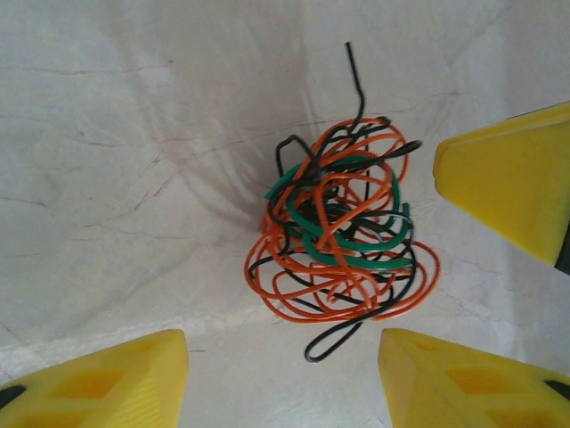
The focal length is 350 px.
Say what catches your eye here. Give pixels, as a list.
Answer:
- cables [343, 232]

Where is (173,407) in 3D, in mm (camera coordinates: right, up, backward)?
(-26, -46, -84)

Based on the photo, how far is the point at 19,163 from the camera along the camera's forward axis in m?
0.11

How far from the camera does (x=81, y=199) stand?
0.387ft

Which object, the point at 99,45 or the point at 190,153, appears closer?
the point at 99,45

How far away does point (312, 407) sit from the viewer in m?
0.18

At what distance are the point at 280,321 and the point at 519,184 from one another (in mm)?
116

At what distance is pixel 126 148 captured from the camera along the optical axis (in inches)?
4.81

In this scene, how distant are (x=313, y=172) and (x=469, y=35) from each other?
0.15 meters

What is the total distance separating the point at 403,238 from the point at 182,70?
0.10 meters

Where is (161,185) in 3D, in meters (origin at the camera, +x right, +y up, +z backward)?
(-0.044, 0.011, -0.130)

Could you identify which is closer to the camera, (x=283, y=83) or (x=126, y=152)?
(x=126, y=152)

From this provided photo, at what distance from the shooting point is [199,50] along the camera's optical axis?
0.13 m

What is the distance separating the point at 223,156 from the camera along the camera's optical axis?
140 millimetres

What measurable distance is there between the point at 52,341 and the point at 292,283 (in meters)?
0.10

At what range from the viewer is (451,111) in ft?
0.66

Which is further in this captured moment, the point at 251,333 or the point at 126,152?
the point at 251,333

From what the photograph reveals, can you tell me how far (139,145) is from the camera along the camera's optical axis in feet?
0.41
